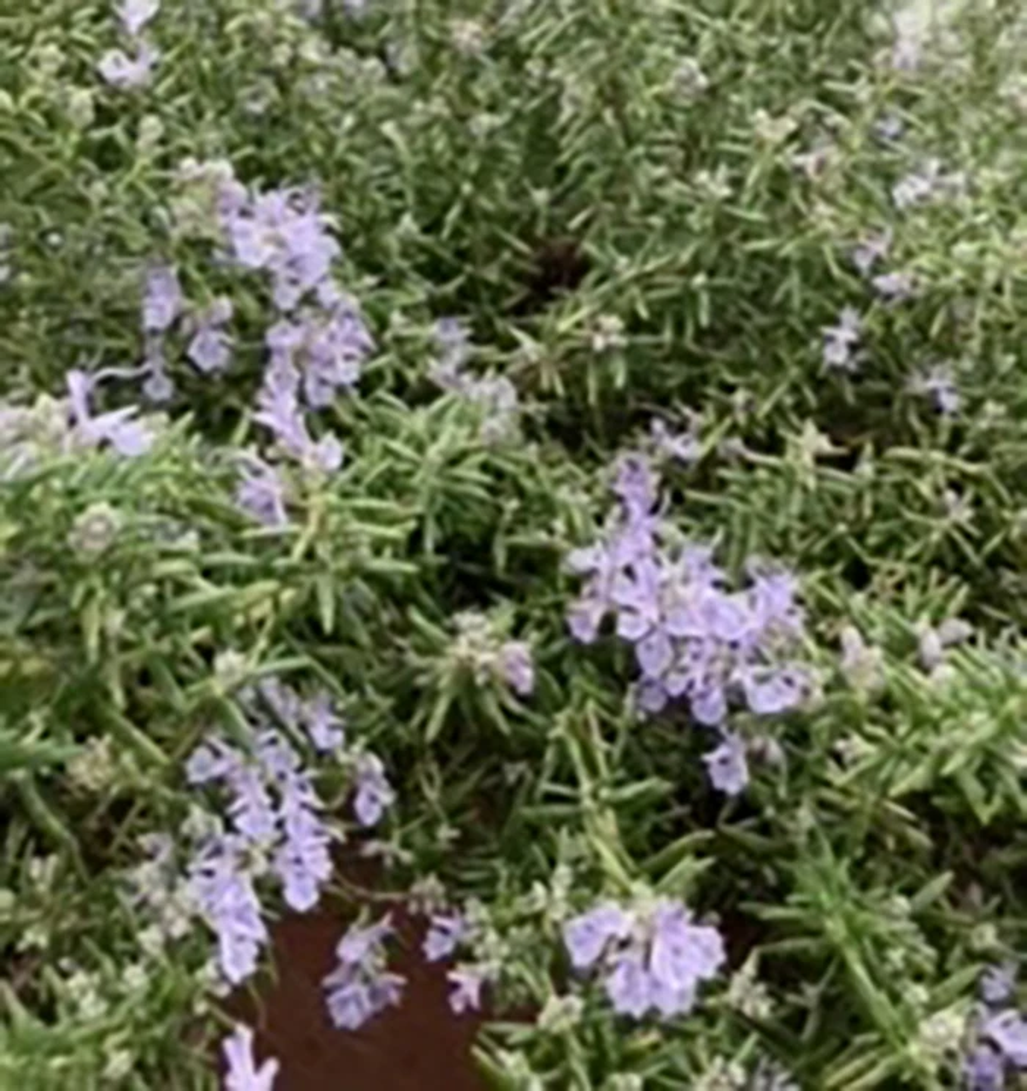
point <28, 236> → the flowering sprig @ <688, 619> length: 18.3 cm.
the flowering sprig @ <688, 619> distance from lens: 84.6 cm.
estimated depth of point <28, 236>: 89.5 cm.
